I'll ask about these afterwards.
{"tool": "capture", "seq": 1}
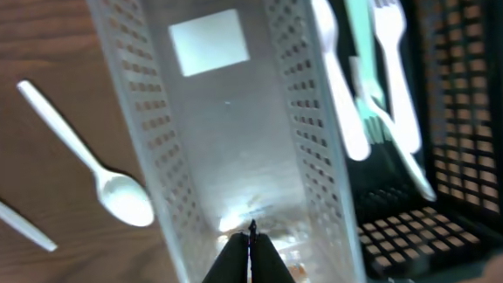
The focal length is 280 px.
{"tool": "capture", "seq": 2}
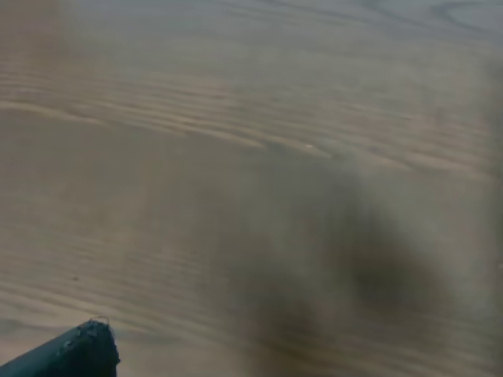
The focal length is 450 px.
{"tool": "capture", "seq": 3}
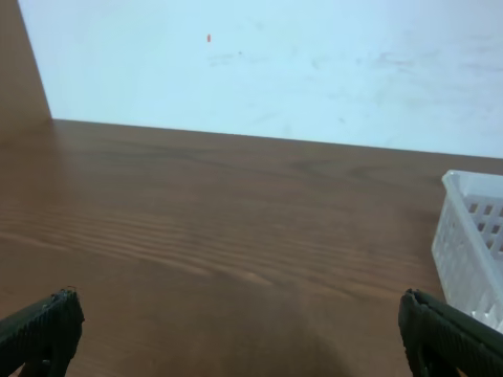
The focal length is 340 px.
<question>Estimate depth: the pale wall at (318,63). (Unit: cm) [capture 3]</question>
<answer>52.6 cm</answer>
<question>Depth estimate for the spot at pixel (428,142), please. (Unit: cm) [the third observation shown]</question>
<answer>56.7 cm</answer>
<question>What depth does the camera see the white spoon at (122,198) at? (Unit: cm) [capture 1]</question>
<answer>26.8 cm</answer>
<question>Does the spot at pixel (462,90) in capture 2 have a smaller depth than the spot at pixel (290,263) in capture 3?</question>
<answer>no</answer>
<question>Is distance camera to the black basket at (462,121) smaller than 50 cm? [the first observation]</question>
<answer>yes</answer>
